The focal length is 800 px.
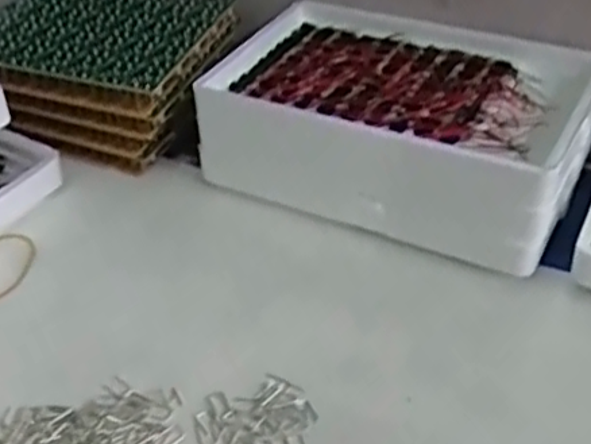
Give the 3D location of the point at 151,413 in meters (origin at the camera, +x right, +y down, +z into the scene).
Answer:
(-0.074, 0.099, 0.411)

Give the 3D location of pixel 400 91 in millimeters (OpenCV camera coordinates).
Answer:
(69, -86, 536)

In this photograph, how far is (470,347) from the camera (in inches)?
17.51

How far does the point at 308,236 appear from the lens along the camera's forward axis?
1.716 feet

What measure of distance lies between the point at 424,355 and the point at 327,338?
57 mm

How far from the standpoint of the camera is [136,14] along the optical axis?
0.618 metres

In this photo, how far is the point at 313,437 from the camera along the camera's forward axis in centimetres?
40.4

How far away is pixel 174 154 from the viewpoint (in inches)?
23.94

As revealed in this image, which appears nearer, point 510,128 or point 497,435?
point 497,435

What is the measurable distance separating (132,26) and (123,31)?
0.033ft

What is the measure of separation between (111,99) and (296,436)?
10.84 inches

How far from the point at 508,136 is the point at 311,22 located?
0.718 ft

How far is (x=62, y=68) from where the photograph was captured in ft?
1.851

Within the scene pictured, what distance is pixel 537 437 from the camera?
403mm

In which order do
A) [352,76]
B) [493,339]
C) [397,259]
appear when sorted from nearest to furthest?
[493,339], [397,259], [352,76]

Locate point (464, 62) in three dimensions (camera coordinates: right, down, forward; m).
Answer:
(0.118, -0.111, 0.571)

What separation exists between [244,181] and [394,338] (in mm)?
156

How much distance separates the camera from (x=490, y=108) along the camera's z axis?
510mm

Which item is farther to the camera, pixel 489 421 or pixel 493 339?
pixel 493 339

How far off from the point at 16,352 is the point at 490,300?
275mm

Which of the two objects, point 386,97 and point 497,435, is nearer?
point 497,435

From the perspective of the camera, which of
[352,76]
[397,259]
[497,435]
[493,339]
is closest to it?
[497,435]

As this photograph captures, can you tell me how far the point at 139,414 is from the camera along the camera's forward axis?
41.0 centimetres
